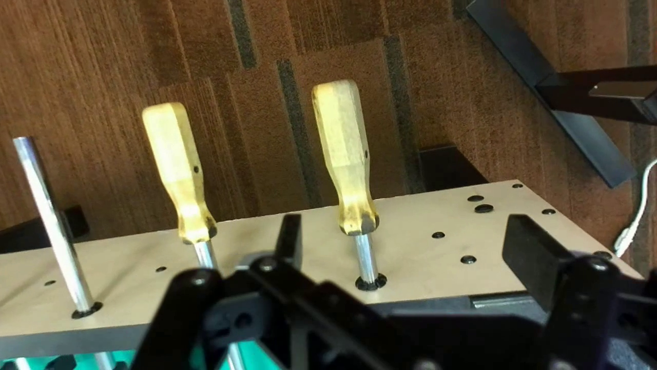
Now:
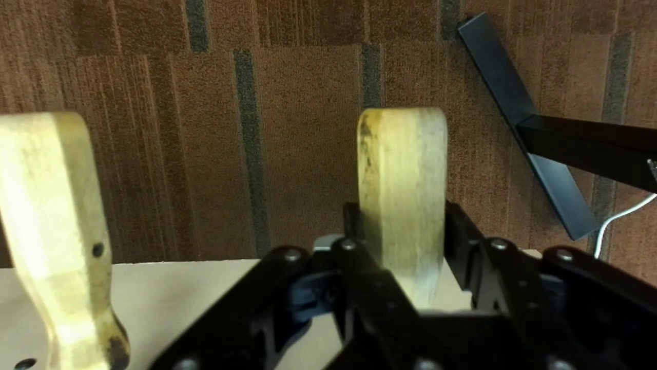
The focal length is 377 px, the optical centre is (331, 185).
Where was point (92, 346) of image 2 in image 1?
[199, 218]
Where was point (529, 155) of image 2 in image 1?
[553, 112]
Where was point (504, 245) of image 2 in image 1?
on the gripper
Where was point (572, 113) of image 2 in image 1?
[595, 66]
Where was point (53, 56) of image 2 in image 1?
[142, 90]
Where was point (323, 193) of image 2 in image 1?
hidden
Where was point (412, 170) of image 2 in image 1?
[334, 102]
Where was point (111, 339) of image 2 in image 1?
[207, 217]
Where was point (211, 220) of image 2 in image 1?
[275, 207]
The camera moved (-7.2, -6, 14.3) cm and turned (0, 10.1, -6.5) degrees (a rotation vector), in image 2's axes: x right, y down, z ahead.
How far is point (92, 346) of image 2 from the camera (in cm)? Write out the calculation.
Match in image 1: (199, 218)
Lens distortion: small
Corrected for the turn = (199, 218) rotated by (0, -10.1, 6.5) degrees = (115, 200)
Disparity in y = 200 − 346 = -146 px
Pixels from centre = 200 − 185 = 15 px
Depth = (focal length × move down − pixels from centre × move ahead) / disparity = (377 × (-6) − 15 × 14.3) / (-146) = (-2262 − 214.5) / (-146) = -2476.5 / (-146) = 17.0 cm
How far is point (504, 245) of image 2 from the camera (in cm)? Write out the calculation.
Match in image 1: it moves with the camera, so can't triangulate
Depth by eye ≈ 12.6 cm
